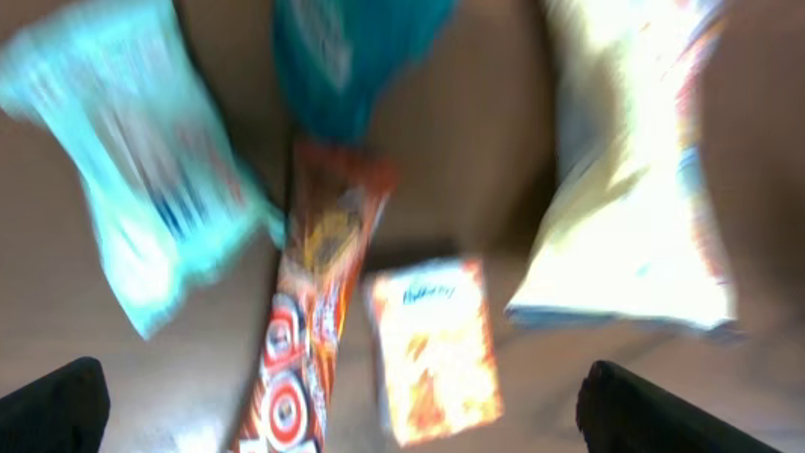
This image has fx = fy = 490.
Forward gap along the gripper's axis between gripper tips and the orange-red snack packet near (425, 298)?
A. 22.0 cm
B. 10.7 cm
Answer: B
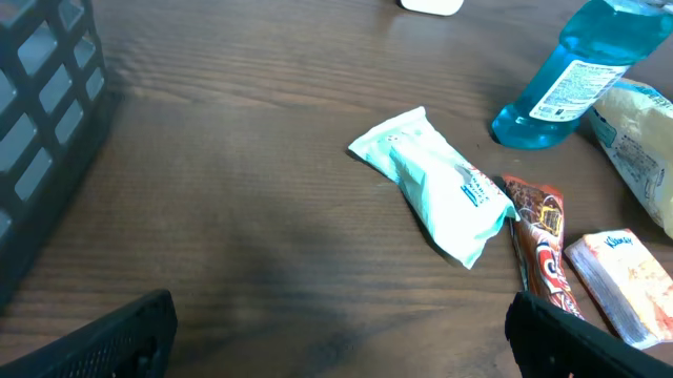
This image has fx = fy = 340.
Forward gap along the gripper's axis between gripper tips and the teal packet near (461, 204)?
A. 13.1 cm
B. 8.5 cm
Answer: A
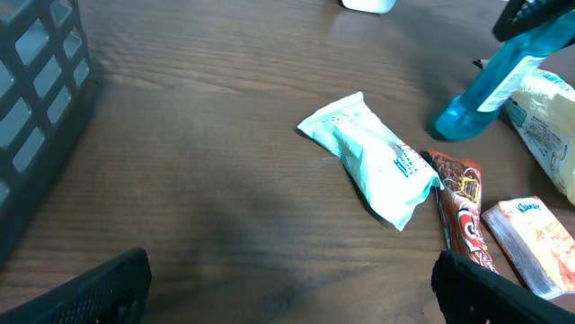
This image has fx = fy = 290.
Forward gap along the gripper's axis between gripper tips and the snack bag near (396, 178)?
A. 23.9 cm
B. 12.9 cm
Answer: B
